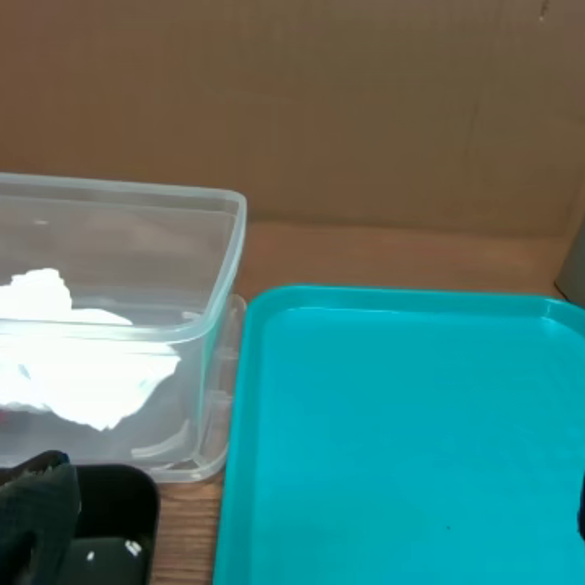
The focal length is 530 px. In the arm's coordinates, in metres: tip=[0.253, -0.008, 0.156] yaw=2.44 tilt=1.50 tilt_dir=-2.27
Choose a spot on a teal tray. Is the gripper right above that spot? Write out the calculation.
Teal tray: pixel (462, 439)
Going straight down, the gripper lands: below the image
Offset right in the image ≈ 0.099 m
Offset up in the image ≈ 0.176 m
Image right, in the arm's axes = (cos(yaw), sin(yaw)) = (cos(2.44), sin(2.44)) = (-0.764, 0.645)
Image up, in the arm's axes = (-sin(yaw), cos(yaw)) = (-0.645, -0.764)
Move = offset right × image right + offset up × image up = 0.099 × (-0.764, 0.645) + 0.176 × (-0.645, -0.764) = (-0.189, -0.071) m
Goal = tip + move = (0.253, -0.008) + (-0.189, -0.071) = (0.064, -0.079) m
Distance to move = √((-0.189)² + (-0.071)²) = 0.202 m
Lined up (within 0.02 m)? 0.202 ≥ 0.02, so no
